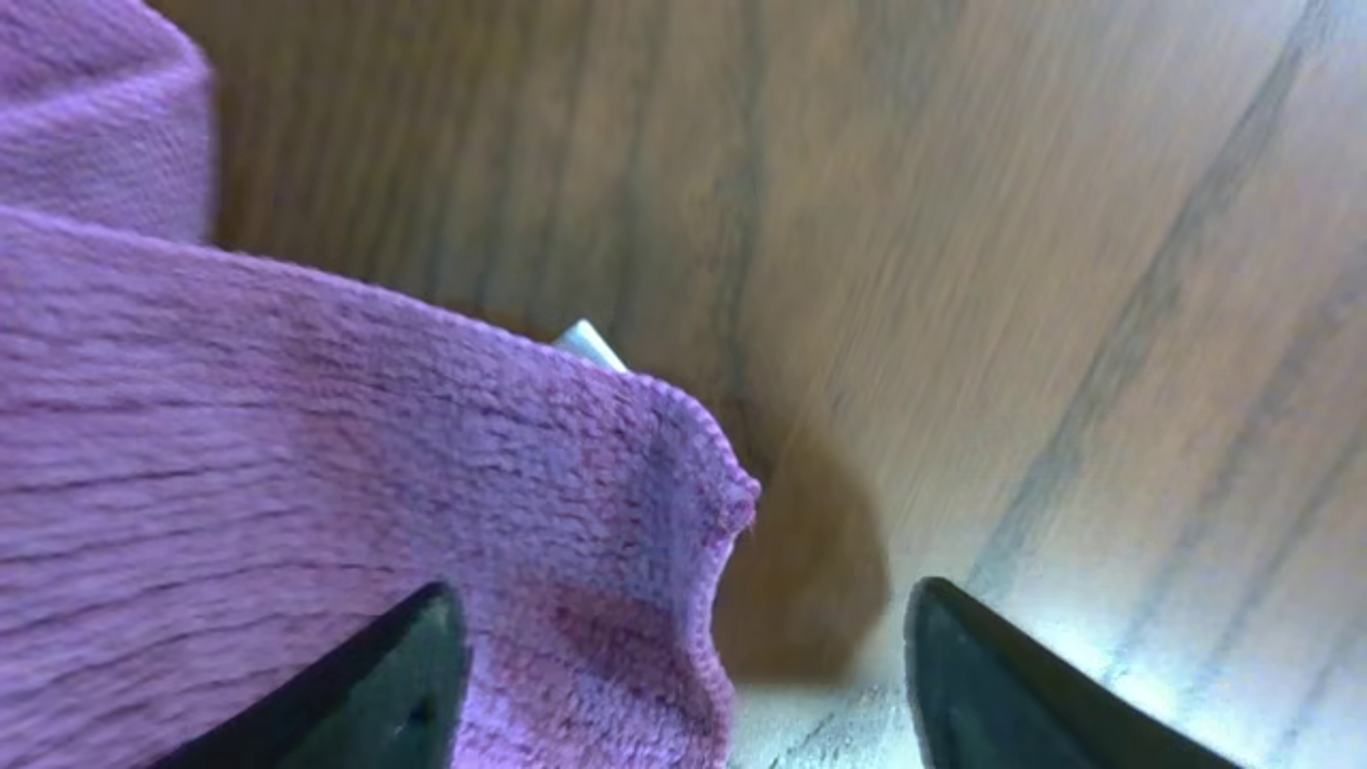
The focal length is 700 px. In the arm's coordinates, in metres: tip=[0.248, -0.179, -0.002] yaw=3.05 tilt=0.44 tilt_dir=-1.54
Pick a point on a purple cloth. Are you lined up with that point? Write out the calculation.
Purple cloth: at (291, 447)
Spot straight below the gripper: (676, 633)
Offset right in the image ≈ -0.052 m
Offset up in the image ≈ 0.026 m
Image right, in the arm's axes = (cos(yaw), sin(yaw)) = (cos(3.05), sin(3.05)) = (-0.996, 0.091)
Image up, in the arm's axes = (-sin(yaw), cos(yaw)) = (-0.091, -0.996)
Move = offset right × image right + offset up × image up = -0.052 × (-0.996, 0.091) + 0.026 × (-0.091, -0.996) = (0.049, -0.031) m
Target = tip + move = (0.248, -0.179) + (0.049, -0.031) = (0.297, -0.210) m
Distance to move = √(0.049² + (-0.031)²) = 0.058 m
Lined up (within 0.02 m)? 0.058 ≥ 0.02, so no
